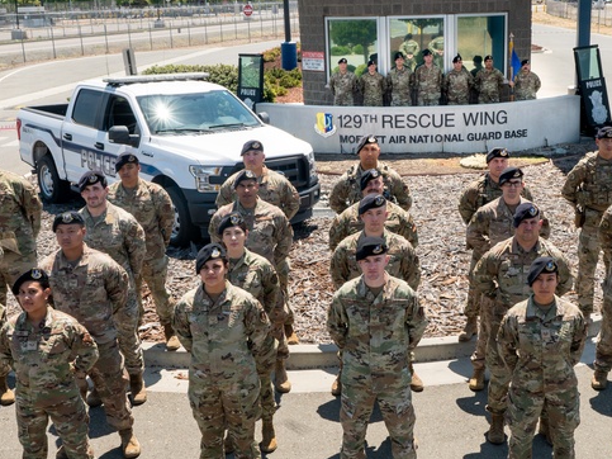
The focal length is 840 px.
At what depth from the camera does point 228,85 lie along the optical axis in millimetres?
24686

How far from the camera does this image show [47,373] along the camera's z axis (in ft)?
20.1

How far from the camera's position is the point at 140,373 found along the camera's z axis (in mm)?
8149

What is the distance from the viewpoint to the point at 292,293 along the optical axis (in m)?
10.2

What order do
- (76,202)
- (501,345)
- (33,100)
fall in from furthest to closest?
(33,100), (76,202), (501,345)

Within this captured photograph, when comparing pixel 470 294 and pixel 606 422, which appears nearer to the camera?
pixel 606 422

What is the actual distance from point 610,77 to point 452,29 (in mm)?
15673

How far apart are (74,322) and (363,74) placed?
45.1 feet

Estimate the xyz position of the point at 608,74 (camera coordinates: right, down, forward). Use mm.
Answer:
(12590, -6464, 34171)

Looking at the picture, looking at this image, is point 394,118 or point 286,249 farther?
point 394,118

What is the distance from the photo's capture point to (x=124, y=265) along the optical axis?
329 inches

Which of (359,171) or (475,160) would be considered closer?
(359,171)

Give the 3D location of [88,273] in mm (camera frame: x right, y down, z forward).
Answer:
(-1778, 360, 7149)

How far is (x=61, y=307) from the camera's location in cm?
719

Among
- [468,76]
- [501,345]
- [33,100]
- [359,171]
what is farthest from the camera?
[33,100]

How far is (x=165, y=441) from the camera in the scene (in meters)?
7.32

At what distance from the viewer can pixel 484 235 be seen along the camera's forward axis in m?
8.08

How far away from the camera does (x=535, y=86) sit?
1813 cm

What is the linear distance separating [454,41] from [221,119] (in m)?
8.94

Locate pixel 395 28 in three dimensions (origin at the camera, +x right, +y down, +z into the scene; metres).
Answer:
(2.16, -4.80, 20.11)

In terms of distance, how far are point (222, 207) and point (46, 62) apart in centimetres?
4302

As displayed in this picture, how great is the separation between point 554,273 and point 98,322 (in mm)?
3757

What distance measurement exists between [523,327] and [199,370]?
91.2 inches
